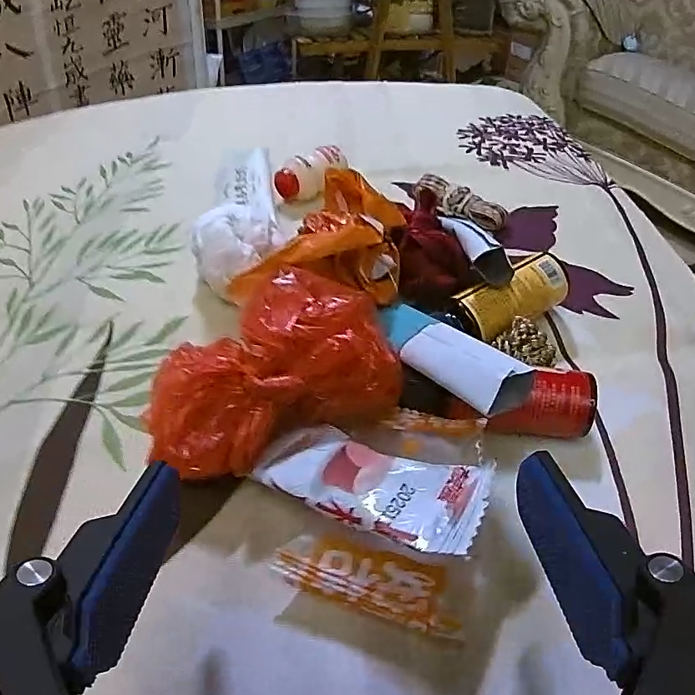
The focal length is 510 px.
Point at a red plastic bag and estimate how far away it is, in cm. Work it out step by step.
Pixel: (316, 357)
Edges: (146, 423), (377, 322)
Apparent size = √((377 − 146)² + (423 − 322)²) = 252 px
Real size ≈ 8.0 cm
Distance = focal length × real size ÷ apparent size = 510 × 8.0 ÷ 252 = 16.2 cm
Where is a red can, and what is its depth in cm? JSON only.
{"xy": [561, 403], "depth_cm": 16.0}
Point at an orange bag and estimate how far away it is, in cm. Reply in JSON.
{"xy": [343, 240], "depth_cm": 17.5}
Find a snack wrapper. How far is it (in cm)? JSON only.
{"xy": [423, 504], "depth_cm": 12.3}
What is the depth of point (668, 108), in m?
1.167
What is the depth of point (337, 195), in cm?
19.3
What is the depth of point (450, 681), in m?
0.115
